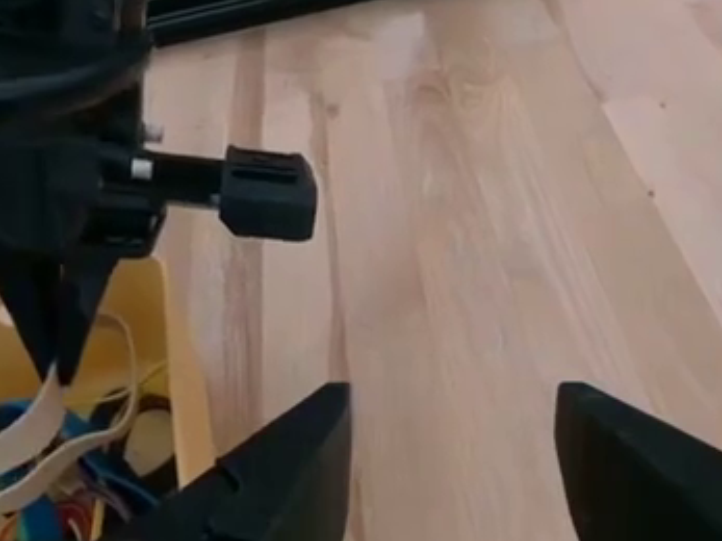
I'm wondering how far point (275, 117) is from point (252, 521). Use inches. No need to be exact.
18 in.
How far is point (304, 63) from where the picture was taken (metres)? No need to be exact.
0.55 m.
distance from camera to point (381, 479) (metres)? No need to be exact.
0.30 m.
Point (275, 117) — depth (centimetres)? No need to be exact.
51 cm.
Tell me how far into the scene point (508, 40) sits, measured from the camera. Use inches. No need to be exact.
20 in.
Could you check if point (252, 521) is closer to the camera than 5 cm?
Nope.
